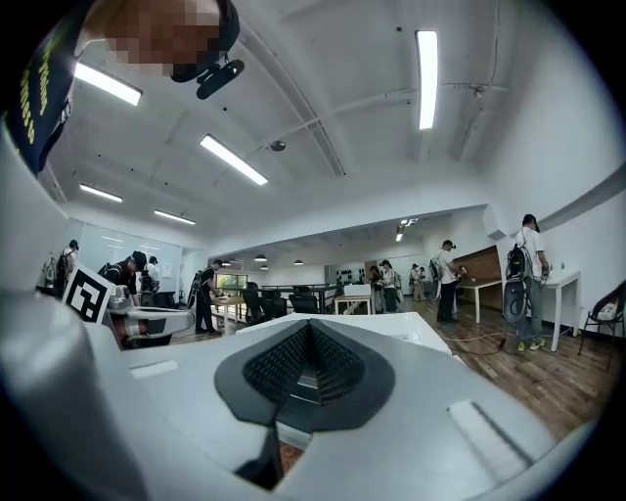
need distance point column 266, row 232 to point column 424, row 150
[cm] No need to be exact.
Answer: 395 centimeters.
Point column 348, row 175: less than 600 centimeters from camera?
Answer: Yes.
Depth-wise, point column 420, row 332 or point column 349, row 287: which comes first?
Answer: Point column 420, row 332.
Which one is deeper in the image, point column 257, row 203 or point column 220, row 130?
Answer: Point column 257, row 203.
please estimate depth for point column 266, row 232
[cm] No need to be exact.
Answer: 378 centimeters.
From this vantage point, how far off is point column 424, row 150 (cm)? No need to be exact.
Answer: 197 centimeters.
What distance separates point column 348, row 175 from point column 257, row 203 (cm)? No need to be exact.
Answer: 269 centimeters.
